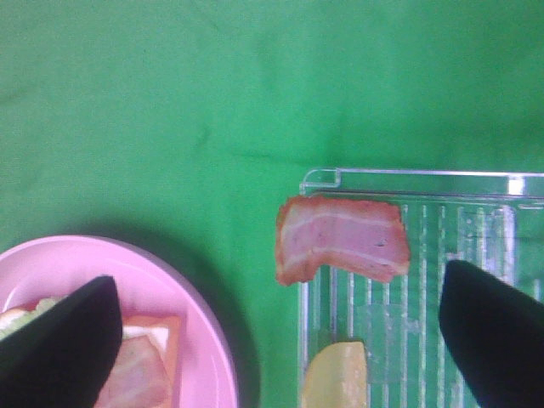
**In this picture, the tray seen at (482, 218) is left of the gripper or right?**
right

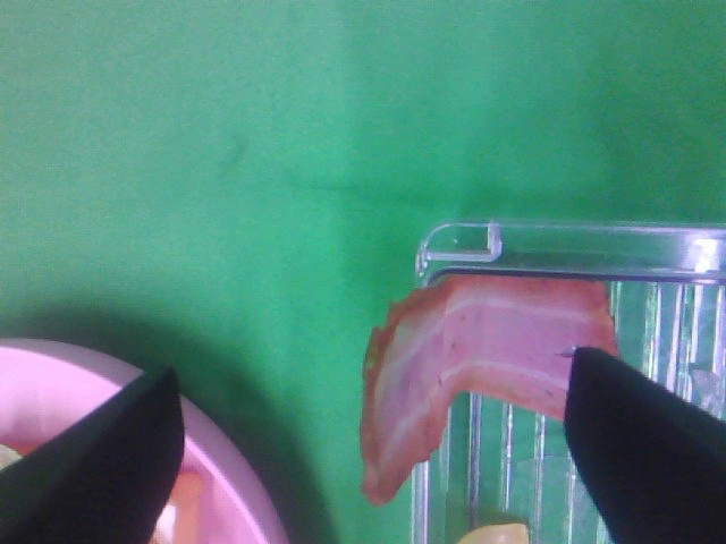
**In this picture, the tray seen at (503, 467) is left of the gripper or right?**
right

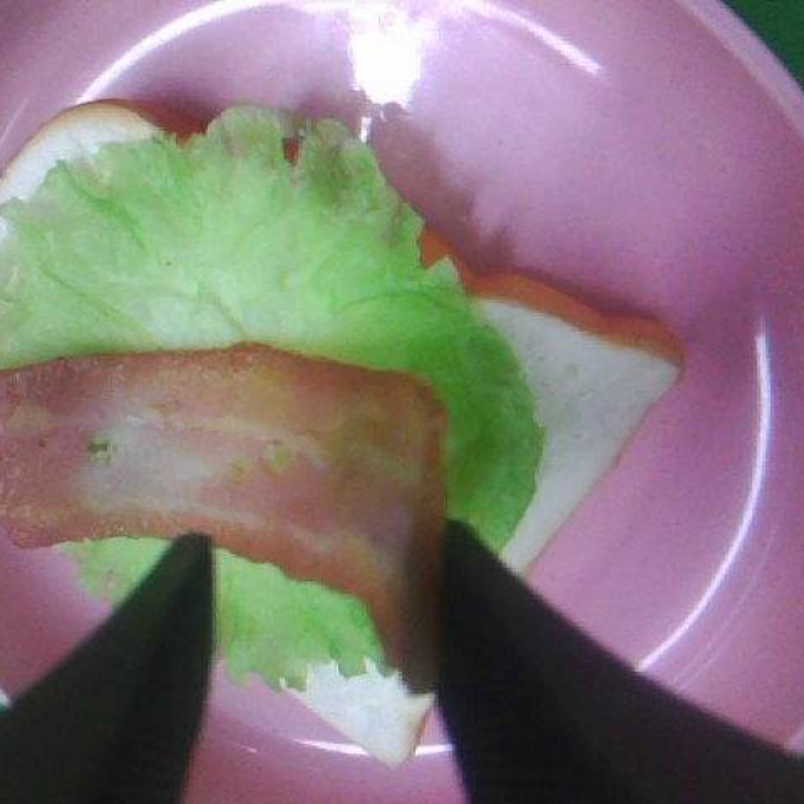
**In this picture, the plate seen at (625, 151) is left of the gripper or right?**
right

